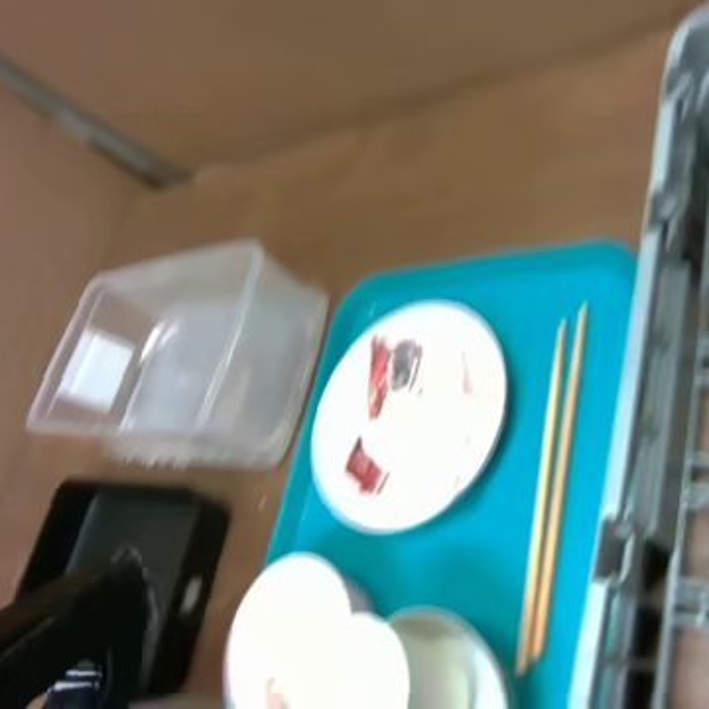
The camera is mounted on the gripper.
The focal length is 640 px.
finger-to-large white plate near (428,440) gap: 40.4 centimeters
